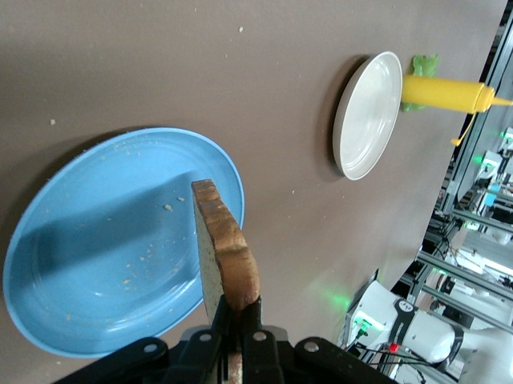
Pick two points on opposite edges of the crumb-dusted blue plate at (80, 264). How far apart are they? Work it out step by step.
Real size ~ 19.5 cm
Edges: (59, 354), (181, 129)
Size in pixels = sqrt((181 - 59)**2 + (354 - 129)**2) = 256 px
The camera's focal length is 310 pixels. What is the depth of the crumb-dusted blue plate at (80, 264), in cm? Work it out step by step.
Depth = focal length * real size / size in pixels = 310 * 19.5 / 256 = 23.6 cm
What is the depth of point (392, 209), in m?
0.884
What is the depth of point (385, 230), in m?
0.914
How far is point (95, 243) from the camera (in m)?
0.241
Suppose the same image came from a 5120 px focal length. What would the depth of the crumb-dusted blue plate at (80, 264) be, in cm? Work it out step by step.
Depth = focal length * real size / size in pixels = 5120 * 19.5 / 256 = 390.0 cm
